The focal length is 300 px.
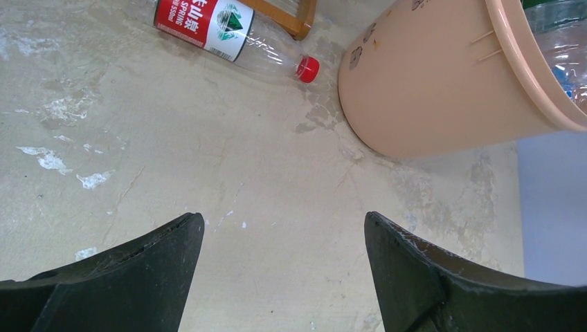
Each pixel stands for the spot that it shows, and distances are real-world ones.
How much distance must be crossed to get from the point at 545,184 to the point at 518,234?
13.1 cm

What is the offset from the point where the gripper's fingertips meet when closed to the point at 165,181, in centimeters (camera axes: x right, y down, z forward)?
(-13.2, -1.1, 16.3)

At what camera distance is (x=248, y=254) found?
1.121 feet

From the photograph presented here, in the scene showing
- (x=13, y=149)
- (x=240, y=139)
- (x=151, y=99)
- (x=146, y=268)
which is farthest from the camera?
(x=240, y=139)

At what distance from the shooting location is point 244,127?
36.5 cm

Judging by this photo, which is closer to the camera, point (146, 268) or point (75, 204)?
point (146, 268)

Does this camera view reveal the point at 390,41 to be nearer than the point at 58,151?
No

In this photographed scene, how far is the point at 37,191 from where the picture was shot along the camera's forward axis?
0.259 meters

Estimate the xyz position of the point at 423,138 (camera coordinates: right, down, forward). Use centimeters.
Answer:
(15.6, -3.8, 36.7)

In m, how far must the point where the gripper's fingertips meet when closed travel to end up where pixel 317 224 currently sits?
0.252

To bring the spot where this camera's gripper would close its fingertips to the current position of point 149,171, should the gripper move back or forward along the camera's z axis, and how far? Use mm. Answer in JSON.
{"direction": "forward", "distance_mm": 157}

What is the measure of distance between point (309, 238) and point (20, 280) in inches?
11.10

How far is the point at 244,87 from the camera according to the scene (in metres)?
0.374

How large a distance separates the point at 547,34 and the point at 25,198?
455mm

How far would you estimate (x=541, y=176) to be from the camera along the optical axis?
661mm

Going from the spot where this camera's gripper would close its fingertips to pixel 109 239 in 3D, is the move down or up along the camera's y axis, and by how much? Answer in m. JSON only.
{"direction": "down", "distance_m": 0.043}

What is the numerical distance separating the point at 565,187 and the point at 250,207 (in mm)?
677

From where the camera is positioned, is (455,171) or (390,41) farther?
(455,171)

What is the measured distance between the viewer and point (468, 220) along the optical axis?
0.555 meters

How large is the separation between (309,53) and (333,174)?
7.10 inches

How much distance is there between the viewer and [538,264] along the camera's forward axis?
2.040 ft

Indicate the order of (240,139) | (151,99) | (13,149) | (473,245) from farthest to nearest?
(473,245) → (240,139) → (151,99) → (13,149)

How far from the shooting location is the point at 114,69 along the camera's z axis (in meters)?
0.304

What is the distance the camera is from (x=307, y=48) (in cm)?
43.4

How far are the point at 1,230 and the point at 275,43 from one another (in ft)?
1.034

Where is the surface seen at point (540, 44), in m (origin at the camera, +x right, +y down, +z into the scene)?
(0.197, -0.101, 0.239)

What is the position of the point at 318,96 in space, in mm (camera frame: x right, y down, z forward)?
(29, -104, 428)
